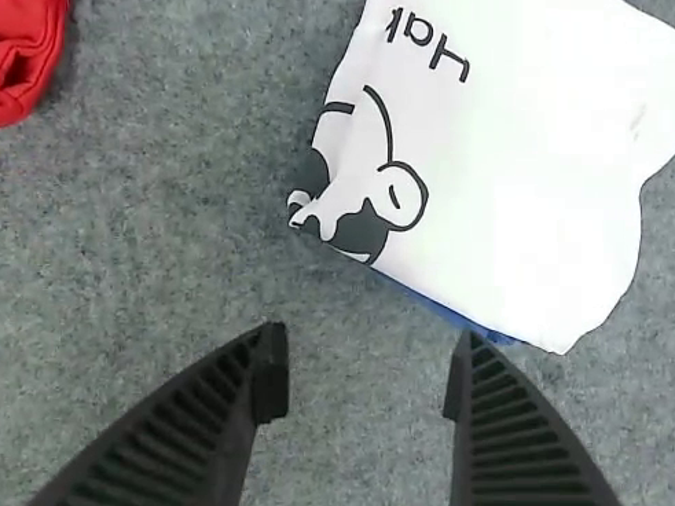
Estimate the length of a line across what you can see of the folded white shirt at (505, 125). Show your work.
Actual size ≈ 14.0 cm
Opposite edges: (345, 54), (641, 187)
Size in the image = √((641 - 345)² + (187 - 54)²) = 325 px
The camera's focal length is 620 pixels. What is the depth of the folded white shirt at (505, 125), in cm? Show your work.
Distance = focal length · actual size / size in the image = 620 · 14.0 / 325 = 26.7 cm
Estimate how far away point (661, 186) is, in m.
0.33
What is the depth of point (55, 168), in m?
0.26
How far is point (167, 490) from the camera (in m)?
0.09
